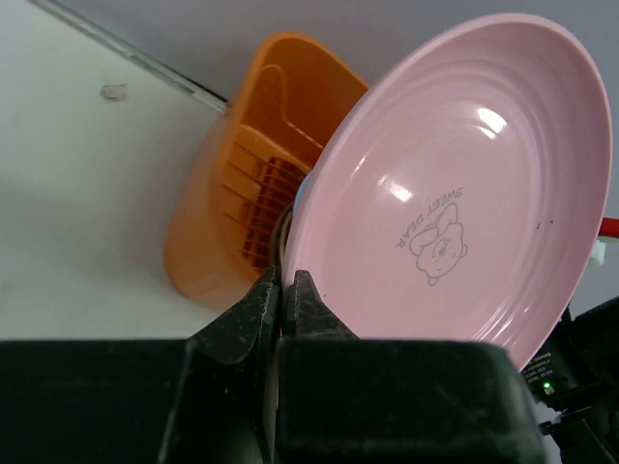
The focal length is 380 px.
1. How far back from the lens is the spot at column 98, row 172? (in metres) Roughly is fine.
0.38m.
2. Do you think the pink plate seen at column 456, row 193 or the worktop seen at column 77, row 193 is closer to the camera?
The pink plate.
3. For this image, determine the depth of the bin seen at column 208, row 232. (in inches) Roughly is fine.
11in.
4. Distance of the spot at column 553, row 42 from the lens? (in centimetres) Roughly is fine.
15cm.
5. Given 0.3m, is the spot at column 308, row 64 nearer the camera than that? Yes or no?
No.
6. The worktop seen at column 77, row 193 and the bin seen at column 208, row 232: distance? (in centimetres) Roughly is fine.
17cm.
